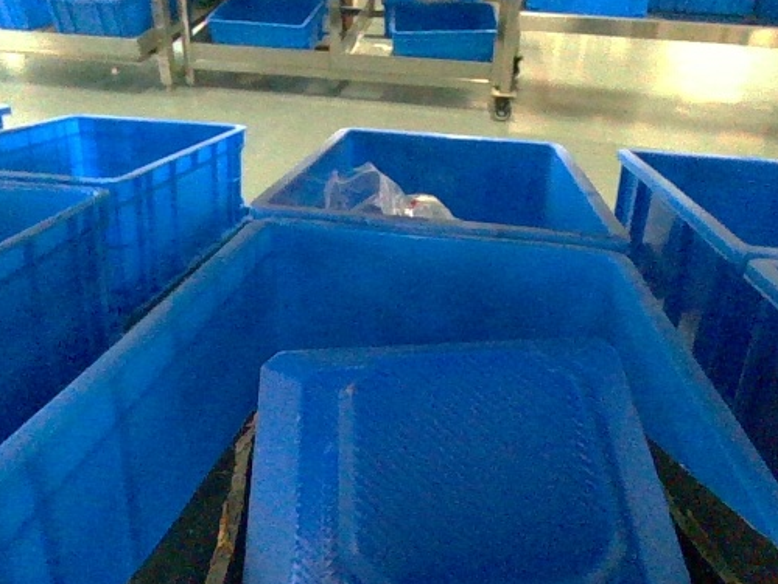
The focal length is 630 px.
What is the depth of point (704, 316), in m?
0.616
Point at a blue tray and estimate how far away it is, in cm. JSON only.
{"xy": [459, 491], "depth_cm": 6.4}
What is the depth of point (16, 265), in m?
0.487
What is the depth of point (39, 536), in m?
0.262
